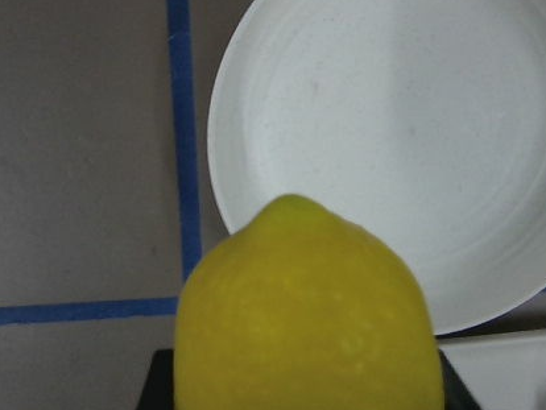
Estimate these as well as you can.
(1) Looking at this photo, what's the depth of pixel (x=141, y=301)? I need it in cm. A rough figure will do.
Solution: Roughly 31 centimetres from the viewpoint.
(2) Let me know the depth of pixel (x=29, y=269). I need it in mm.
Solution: That's 296 millimetres.
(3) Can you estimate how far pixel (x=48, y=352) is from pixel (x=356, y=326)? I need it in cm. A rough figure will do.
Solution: 23 centimetres
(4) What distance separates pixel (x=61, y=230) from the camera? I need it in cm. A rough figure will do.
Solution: Maybe 29 centimetres.
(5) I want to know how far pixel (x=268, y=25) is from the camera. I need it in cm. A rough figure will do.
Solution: Around 26 centimetres.
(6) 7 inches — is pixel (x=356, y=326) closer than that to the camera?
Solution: Yes
